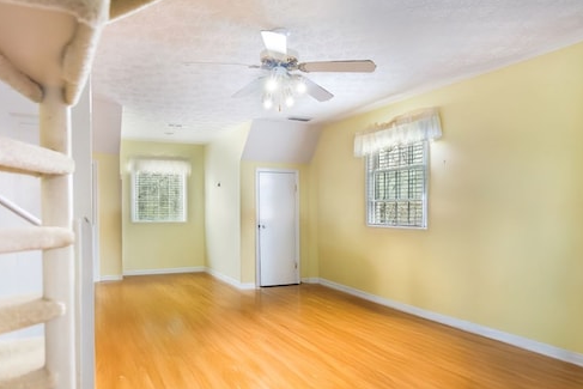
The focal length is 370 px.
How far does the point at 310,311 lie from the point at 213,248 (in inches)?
115

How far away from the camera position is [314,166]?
6115mm

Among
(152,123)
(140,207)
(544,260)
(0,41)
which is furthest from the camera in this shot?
(140,207)

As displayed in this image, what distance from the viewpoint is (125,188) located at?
21.4 feet

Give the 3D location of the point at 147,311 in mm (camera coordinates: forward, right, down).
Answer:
(4240, -1692, 1382)

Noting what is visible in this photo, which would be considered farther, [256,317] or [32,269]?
[256,317]

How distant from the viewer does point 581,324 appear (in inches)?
111

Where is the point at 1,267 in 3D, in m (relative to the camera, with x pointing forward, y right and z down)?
(1.80, -1.45, 0.37)

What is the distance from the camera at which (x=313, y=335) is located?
3.48 metres

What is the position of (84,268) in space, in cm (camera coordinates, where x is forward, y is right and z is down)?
(173, -99, 36)

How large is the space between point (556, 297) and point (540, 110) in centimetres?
150

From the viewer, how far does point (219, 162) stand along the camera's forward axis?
646cm

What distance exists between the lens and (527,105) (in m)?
3.23

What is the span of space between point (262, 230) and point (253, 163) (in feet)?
3.45

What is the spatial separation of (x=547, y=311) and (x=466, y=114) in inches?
74.3

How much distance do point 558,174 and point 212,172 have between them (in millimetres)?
5179

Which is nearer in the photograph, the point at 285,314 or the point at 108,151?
the point at 285,314

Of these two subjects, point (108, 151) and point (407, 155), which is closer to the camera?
point (407, 155)

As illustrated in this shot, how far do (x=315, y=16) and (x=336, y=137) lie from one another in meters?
3.16

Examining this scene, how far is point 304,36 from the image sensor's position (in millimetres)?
2715

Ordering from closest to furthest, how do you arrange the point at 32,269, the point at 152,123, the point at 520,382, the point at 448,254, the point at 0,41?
the point at 0,41, the point at 32,269, the point at 520,382, the point at 448,254, the point at 152,123

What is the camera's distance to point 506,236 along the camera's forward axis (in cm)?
332

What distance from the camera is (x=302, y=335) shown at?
348cm
